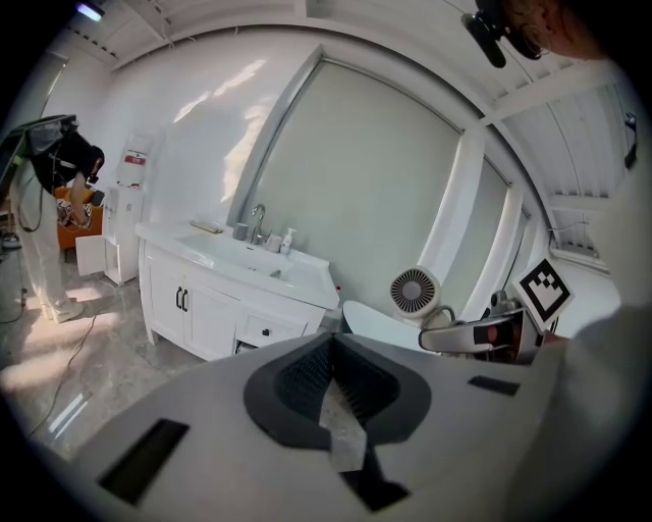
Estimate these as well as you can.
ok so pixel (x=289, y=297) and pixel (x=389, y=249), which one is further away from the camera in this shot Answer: pixel (x=389, y=249)
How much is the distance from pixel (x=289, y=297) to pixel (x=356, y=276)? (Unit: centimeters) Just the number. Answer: 76.9
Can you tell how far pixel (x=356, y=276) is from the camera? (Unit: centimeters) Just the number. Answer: 124.6
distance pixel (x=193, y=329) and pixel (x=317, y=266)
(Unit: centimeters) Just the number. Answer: 82.2
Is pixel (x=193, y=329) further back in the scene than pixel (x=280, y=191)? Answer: no
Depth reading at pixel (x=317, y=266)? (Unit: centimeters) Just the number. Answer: 104.3
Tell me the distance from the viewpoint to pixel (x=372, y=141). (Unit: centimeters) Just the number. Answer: 104.7
